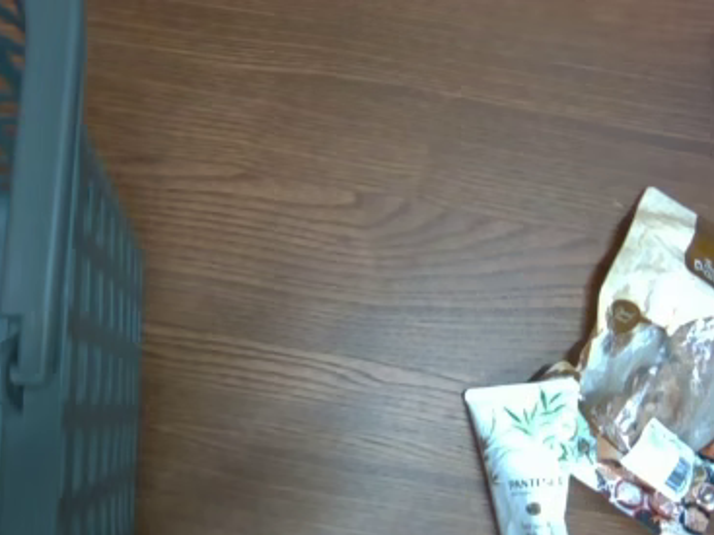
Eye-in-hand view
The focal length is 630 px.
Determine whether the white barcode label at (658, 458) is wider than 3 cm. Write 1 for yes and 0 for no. 1
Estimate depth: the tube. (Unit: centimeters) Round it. 43 cm
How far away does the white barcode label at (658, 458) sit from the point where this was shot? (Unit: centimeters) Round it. 43 cm
